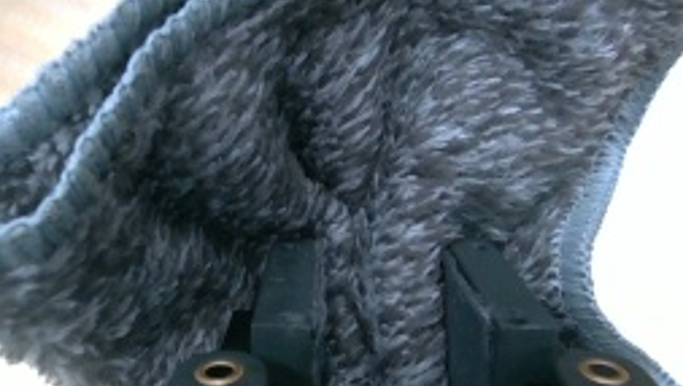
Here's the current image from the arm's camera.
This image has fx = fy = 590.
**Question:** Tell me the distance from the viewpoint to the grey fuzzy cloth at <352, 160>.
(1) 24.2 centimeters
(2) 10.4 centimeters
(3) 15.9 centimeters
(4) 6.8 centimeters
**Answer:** 2

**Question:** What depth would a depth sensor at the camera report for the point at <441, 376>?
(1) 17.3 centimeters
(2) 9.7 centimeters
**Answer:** 2

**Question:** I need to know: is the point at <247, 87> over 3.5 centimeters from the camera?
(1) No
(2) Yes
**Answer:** 2

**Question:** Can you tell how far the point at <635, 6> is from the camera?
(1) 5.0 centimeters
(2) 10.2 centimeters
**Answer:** 2

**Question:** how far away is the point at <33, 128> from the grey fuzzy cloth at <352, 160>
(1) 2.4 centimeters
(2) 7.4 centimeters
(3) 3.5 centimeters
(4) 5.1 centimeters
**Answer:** 4

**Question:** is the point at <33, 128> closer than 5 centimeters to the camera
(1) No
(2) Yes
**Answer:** 1

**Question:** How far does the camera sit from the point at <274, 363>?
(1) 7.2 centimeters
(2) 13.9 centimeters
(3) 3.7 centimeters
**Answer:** 1

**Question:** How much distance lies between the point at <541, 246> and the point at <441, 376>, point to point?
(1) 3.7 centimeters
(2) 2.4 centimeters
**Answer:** 1

